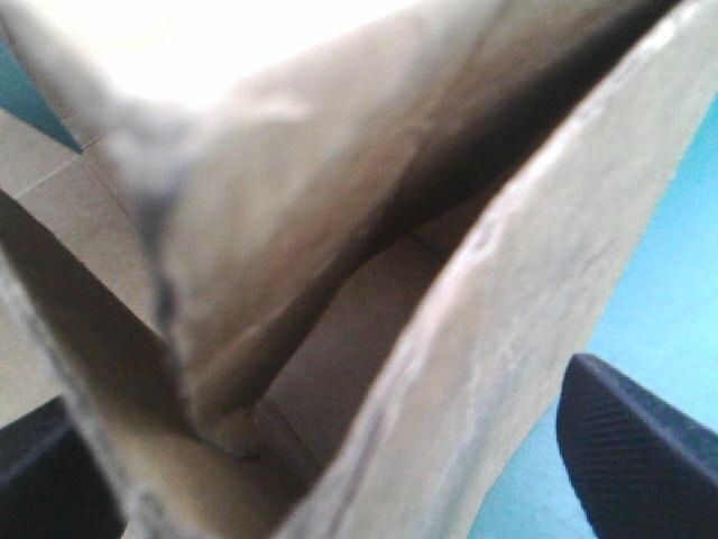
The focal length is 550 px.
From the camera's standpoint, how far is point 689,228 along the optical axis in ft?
0.804

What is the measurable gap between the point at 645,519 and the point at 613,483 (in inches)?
0.41

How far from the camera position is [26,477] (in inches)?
2.89

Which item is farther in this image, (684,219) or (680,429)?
(684,219)

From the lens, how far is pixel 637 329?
0.744 ft

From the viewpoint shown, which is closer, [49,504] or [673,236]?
[49,504]

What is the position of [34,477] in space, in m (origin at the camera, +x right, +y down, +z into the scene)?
(-0.044, 0.032, 0.075)

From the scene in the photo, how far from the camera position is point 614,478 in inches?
3.91

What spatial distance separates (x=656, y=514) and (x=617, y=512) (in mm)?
13

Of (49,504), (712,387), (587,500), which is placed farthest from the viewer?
(712,387)

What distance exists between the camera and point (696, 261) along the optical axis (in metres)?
0.237

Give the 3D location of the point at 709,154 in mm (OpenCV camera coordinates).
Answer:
(164, -41, 261)

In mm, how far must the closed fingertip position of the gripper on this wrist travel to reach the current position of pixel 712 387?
163

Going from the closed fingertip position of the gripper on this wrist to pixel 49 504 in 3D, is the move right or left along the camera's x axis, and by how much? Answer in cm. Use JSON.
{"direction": "left", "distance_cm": 4.5}

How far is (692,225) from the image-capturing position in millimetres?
246

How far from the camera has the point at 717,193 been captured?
0.824 feet

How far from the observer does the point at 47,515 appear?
3.09 inches

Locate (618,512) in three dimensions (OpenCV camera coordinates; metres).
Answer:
(0.046, 0.047, 0.098)

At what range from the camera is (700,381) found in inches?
8.44

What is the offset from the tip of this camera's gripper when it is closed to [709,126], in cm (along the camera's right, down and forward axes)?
(16.7, -8.8, 14.6)

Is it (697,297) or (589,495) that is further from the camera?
(697,297)

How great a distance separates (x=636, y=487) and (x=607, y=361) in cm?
14.1

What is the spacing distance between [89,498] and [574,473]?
91mm

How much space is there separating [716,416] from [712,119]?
14.4cm

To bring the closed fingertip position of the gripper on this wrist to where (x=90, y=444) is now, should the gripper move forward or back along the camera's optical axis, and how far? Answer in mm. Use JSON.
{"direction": "back", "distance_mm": 31}

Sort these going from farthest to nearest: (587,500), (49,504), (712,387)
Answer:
(712,387) > (587,500) > (49,504)

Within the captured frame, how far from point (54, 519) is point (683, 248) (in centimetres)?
24.7
